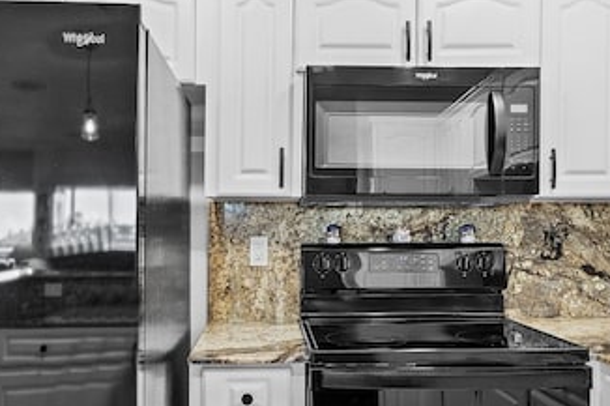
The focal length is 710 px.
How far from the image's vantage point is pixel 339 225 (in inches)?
107

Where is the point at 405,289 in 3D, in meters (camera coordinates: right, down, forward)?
(0.37, 0.32, 2.66)

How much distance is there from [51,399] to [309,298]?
140cm

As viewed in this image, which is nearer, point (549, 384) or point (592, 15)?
point (549, 384)

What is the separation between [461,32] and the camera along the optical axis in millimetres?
2431

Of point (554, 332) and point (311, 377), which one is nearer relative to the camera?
point (311, 377)

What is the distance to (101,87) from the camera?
1.35 metres

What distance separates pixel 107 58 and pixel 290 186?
113 cm

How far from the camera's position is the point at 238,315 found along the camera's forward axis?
2693 mm

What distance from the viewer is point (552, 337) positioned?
7.35 feet

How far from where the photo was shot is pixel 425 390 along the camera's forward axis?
205 centimetres

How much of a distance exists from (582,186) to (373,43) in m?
0.87

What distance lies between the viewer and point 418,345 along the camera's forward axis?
7.11ft

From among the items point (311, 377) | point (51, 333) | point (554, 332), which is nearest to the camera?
point (51, 333)

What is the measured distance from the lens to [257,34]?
2399mm

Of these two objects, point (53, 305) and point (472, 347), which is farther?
point (472, 347)

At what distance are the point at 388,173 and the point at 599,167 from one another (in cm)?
76

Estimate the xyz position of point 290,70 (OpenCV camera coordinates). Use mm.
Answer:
(-49, -450, 2408)

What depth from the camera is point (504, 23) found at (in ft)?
7.99

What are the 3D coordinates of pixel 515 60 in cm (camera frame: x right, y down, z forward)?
(72, -49, 244)

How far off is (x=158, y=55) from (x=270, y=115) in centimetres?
77

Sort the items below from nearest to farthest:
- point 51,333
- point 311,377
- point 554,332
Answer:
point 51,333 < point 311,377 < point 554,332

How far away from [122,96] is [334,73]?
106 cm
